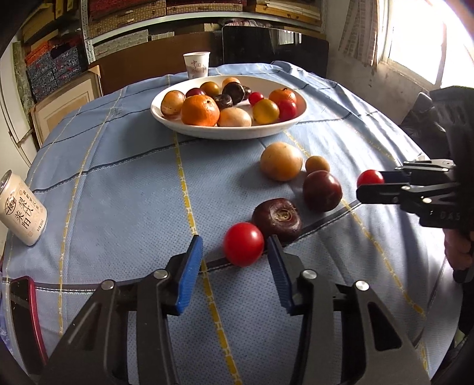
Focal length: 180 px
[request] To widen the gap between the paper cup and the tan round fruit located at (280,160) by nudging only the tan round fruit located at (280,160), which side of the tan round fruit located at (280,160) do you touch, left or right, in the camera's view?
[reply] left
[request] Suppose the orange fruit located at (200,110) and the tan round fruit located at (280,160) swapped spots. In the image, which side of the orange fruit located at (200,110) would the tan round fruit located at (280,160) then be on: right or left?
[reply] left
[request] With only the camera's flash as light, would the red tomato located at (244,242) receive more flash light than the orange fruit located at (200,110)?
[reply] yes
